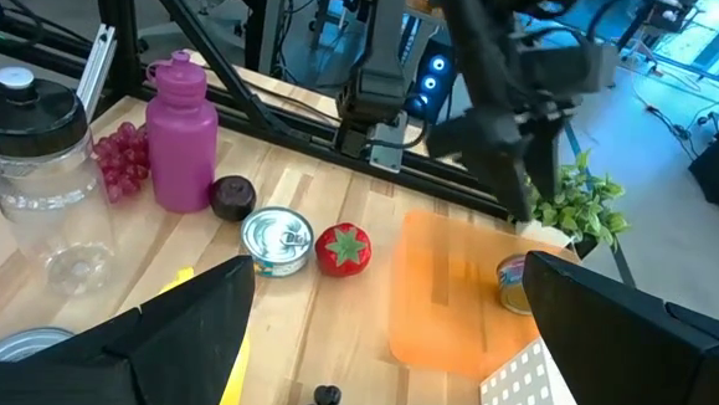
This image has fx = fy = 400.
Q: Can you tell how far the spot at pixel (139, 216) is from the camera?
A: 48.1 centimetres
Q: Can you tell how far the spot at pixel (306, 355) is from the camera?
A: 41.9 centimetres
Q: Can you tell how far the spot at pixel (615, 309) is from the camera?
A: 7.4 centimetres
Q: Can you tell how far the spot at pixel (397, 209) is from the camera?
A: 61.7 centimetres
Q: Can you tell how far the spot at pixel (642, 132) is from the camera?
A: 340.6 centimetres
